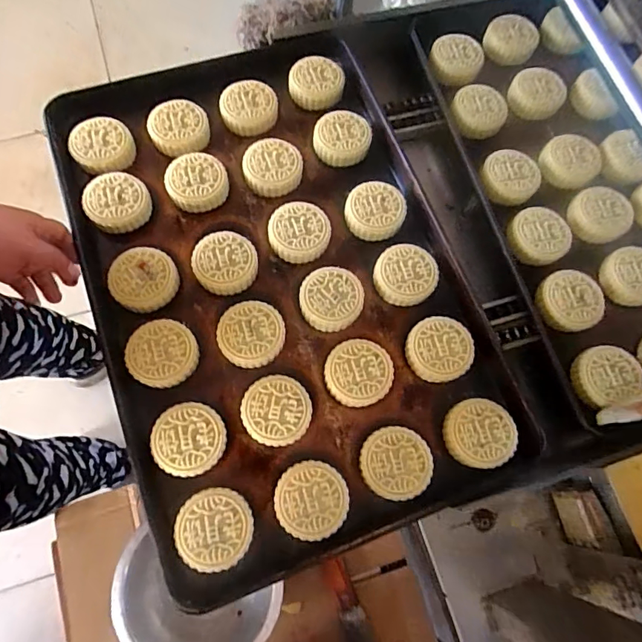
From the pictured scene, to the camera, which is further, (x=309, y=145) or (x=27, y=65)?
(x=27, y=65)

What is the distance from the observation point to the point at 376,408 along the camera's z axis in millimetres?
501

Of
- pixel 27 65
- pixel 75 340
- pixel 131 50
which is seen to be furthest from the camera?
pixel 27 65

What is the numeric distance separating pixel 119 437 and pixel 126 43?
4.246ft

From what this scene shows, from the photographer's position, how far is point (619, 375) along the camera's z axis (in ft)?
1.656

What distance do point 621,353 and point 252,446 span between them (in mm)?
420

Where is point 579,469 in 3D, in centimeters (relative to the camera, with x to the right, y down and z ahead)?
(26.5, 15.2, 46.9)

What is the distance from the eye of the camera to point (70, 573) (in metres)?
0.565

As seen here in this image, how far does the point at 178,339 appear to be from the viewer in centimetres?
48.1

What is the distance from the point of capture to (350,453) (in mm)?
486

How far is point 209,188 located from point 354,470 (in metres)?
0.362

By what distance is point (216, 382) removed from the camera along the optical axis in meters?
0.496

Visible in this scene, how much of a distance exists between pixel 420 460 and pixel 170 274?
0.332 m

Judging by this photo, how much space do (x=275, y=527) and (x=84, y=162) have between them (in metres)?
0.469

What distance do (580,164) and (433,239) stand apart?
0.228 m

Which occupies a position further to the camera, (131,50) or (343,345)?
(131,50)

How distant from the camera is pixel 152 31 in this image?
4.870 ft

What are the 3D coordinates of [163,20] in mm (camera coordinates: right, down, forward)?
(-511, -974, 1482)

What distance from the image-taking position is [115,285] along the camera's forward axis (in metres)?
0.495

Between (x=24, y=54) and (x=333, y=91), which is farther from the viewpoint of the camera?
(x=24, y=54)

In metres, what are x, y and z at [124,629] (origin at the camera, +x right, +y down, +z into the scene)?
(-0.217, 0.339, 0.503)

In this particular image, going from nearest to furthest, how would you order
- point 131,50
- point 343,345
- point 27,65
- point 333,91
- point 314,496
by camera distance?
point 314,496 → point 343,345 → point 333,91 → point 131,50 → point 27,65

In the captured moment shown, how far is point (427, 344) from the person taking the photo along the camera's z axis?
0.502 meters
